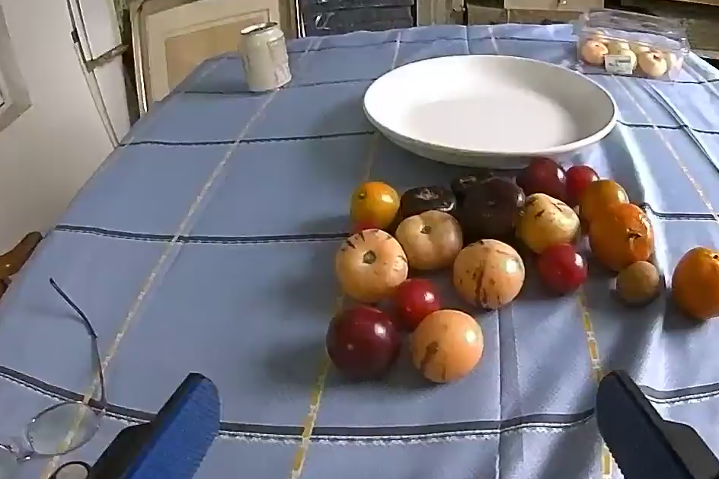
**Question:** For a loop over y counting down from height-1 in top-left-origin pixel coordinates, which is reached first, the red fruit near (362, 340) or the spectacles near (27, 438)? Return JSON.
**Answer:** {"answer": "the spectacles"}

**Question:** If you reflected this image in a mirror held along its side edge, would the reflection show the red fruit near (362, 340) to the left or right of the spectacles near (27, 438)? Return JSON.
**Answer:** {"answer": "left"}

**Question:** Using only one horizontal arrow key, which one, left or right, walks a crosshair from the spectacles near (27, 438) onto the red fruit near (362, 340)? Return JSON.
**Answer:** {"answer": "right"}

